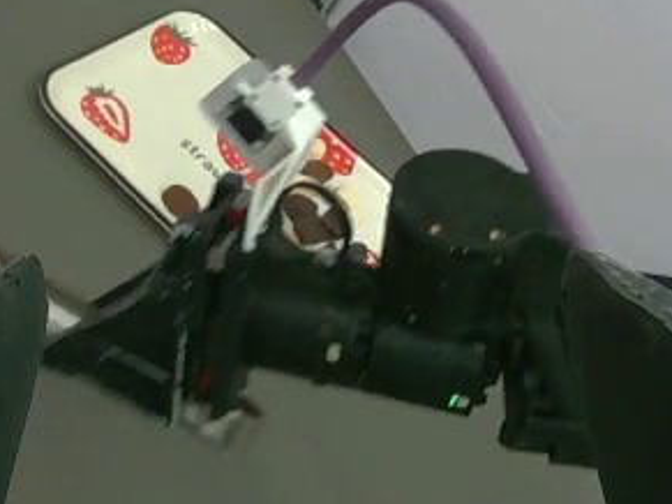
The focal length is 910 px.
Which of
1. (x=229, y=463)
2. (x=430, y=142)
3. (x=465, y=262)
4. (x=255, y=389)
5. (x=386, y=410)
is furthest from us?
(x=430, y=142)

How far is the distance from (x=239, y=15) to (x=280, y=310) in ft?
2.271

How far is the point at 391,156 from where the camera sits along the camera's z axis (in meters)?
1.018

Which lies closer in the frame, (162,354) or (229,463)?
(162,354)

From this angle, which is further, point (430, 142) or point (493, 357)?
point (430, 142)

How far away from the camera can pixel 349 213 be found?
87.9 centimetres

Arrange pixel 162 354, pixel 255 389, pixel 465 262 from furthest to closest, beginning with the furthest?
pixel 255 389
pixel 162 354
pixel 465 262

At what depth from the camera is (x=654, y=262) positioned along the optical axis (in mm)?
927

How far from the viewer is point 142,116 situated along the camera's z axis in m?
0.834

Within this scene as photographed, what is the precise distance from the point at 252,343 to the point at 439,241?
0.344 feet

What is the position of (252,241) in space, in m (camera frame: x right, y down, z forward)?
(-0.036, -0.005, 0.391)

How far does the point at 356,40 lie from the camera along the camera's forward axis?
1.113 metres

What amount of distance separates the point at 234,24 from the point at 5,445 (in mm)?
919

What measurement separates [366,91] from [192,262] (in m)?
0.718

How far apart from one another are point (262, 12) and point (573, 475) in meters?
0.600

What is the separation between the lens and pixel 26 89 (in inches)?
30.64

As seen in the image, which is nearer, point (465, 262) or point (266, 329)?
point (465, 262)

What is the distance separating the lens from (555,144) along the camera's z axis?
97.9cm

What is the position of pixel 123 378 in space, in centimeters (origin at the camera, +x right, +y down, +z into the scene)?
(-9.9, 5.8, 42.3)

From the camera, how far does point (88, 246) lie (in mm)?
722

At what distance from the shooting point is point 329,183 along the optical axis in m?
0.916

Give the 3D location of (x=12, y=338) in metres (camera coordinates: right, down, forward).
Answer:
(-0.048, 0.013, 0.134)

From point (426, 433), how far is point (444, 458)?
1.02 inches
